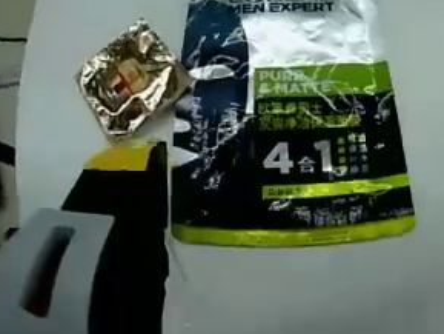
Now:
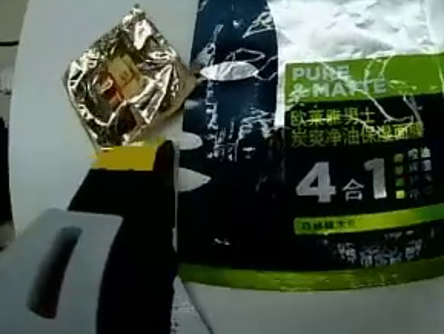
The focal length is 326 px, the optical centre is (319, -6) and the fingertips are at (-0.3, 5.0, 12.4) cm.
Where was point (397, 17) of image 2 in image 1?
[341, 34]
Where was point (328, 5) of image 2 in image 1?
[288, 23]
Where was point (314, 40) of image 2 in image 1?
[276, 50]
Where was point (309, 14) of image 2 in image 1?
[273, 30]
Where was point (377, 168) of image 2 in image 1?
[324, 148]
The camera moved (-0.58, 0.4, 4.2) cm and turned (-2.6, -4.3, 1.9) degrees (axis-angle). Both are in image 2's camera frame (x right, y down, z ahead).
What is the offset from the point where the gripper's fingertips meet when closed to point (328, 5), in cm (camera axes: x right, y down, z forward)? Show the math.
Match in image 1: (288, 23)
Lens distortion: too large to triangulate
Depth by eye: about 14.9 cm
Right of the camera = (x - centre x) * depth / focal length = (328 - 319) * 14.9 / 326 = 0.4 cm
Down from the camera = (y - centre y) * depth / focal length = (5 - (-6)) * 14.9 / 326 = 0.5 cm
Offset = (right, down, depth) - fingertips = (0.4, 0.5, 14.9) - (-0.3, 5.0, 12.4) = (0.7, -4.5, 2.5) cm
Would closing now pinch that exact spot? no
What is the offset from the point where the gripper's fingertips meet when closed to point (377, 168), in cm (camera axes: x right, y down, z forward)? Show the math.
Match in image 1: (324, 148)
Lens distortion: too large to triangulate
Depth by eye: about 10.8 cm
Right of the camera: about 2.2 cm
Down from the camera: about 6.5 cm
Offset = (right, down, depth) - fingertips = (2.2, 6.5, 10.8) - (-0.3, 5.0, 12.4) = (2.5, 1.5, -1.6) cm
Would closing now pinch that exact spot? maybe
